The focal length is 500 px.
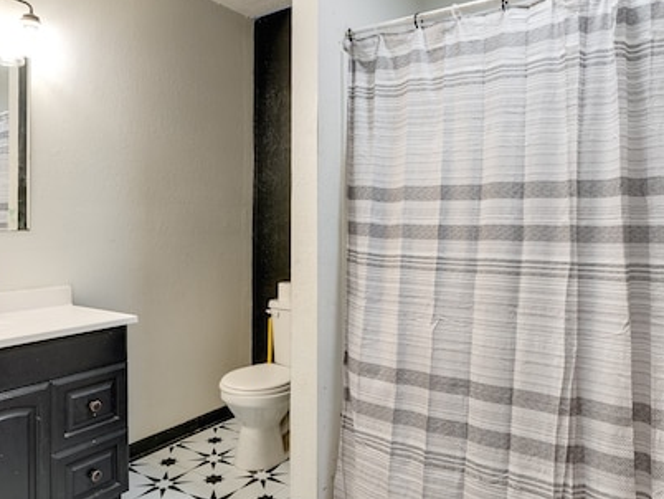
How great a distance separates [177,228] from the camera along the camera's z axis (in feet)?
9.12

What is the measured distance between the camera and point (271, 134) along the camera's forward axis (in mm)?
3120

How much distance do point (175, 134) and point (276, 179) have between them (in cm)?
66

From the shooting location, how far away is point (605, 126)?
1.48m

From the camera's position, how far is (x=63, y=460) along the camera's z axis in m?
1.84

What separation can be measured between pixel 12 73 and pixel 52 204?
0.56 meters

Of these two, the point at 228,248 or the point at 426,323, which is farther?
the point at 228,248

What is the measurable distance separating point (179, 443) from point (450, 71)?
7.73 feet

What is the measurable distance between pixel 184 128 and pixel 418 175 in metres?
1.55

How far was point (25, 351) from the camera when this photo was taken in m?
1.72

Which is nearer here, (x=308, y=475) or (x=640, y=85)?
(x=640, y=85)

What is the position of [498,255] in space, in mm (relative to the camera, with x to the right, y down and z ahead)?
(546, 17, 1661)

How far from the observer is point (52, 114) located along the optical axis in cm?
218

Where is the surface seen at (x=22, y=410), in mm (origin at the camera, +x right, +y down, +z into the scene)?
(-1049, 542, 1715)

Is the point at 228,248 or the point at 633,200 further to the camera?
the point at 228,248

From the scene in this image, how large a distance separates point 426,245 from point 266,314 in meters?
1.62

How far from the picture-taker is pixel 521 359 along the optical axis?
160 cm

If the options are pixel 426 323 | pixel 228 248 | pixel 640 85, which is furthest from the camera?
pixel 228 248

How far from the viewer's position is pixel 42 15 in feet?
6.98

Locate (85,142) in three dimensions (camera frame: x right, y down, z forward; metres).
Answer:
(-1.16, -0.50, 2.32)

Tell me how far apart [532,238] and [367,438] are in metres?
0.96

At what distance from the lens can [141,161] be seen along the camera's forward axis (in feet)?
8.45

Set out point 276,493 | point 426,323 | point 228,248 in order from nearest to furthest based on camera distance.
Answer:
point 426,323, point 276,493, point 228,248
